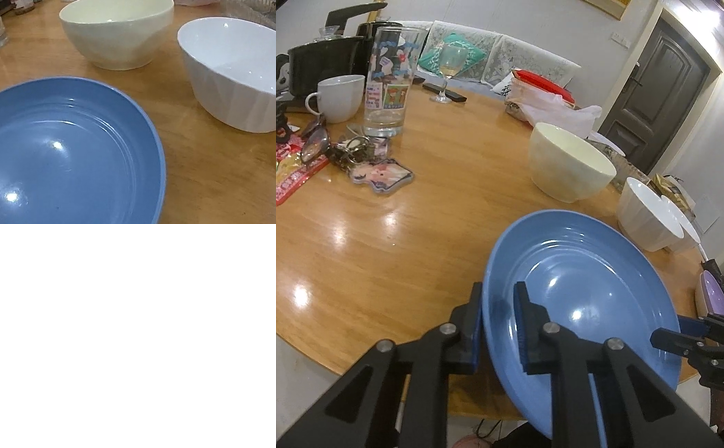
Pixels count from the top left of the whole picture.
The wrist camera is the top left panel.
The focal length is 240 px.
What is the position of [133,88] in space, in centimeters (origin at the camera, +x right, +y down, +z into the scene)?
(-0.4, -2.3, 23.1)

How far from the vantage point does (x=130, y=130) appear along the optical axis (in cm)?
16.5

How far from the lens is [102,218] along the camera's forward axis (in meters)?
0.135

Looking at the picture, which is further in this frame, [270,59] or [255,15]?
[255,15]

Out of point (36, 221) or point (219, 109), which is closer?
point (36, 221)

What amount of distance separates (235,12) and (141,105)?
0.245 m

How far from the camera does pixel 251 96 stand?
135mm

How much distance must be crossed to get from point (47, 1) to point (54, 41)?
28.9cm

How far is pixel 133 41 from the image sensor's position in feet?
0.702

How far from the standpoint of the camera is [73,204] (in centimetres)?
14.6

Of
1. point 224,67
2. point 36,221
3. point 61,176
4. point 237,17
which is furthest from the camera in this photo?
point 237,17

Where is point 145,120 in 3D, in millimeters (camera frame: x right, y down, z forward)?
(5, 5, 153)

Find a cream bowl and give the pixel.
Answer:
(118, 25)

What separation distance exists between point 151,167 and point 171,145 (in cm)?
4.5

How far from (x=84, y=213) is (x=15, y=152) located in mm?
83

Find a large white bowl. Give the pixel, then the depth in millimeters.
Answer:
[251, 68], 215 millimeters

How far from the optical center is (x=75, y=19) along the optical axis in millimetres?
254

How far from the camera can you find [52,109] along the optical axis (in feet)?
0.645

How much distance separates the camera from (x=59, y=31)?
1.183 feet
